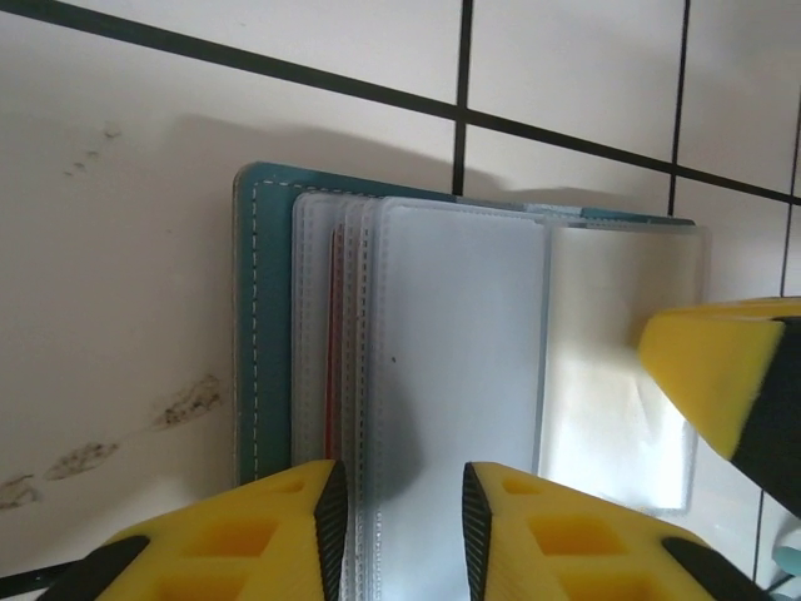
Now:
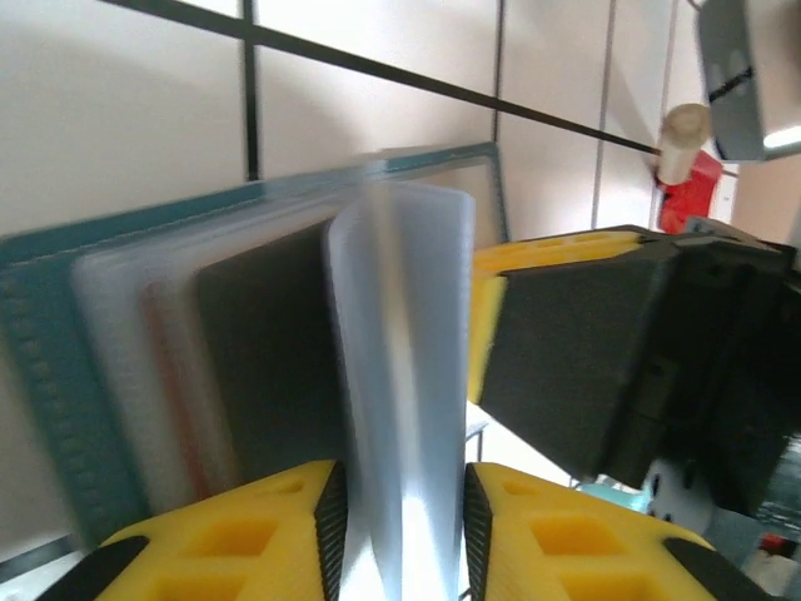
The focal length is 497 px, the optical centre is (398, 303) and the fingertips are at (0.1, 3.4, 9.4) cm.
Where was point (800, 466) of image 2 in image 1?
out of view
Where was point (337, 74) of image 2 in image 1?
[526, 145]
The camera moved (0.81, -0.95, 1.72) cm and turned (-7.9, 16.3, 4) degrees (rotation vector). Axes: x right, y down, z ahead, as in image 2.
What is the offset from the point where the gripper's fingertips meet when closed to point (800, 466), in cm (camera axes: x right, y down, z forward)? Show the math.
In image 1: out of view, so can't triangulate
Depth by eye ≈ 8.5 cm
Right of the camera = (x − centre x) × depth / focal length = (800 − 398) × 8.5 / 497 = 6.9 cm
Down from the camera = (y − centre y) × depth / focal length = (466 − 303) × 8.5 / 497 = 2.8 cm
Offset = (right, down, depth) − fingertips = (6.9, 2.8, 8.5) − (0.1, 3.4, 9.4) = (6.8, -0.6, -0.9) cm
Between the fingers? no
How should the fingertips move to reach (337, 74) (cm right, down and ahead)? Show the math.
In image 1: (526, 145)
Lens distortion: small
Corrected for the turn = (526, 145) rotated by (7.9, -16.3, -4) degrees = (371, 67)
Disparity in x = 371 − 337 = 34 px
Pixels from centre = 371 − 398 = -27 px
Depth = (focal length × move right − pixels from centre × move ahead) / disparity = (497 × 0.81 − (-27) × 1.72) / 34 = (402.57 − (-46.44)) / 34 = 449.01 / 34 = 13.2 cm
Right of the camera = (x − centre x) × depth / focal length = (337 − 398) × 13.2 / 497 = -1.6 cm
Down from the camera = (y − centre y) × depth / focal length = (74 − 303) × 13.2 / 497 = -6.1 cm
Offset = (right, down, depth) − fingertips = (-1.6, -6.1, 13.2) − (0.1, 3.4, 9.4) = (-1.7, -9.5, 3.8) cm
Between the fingers? no
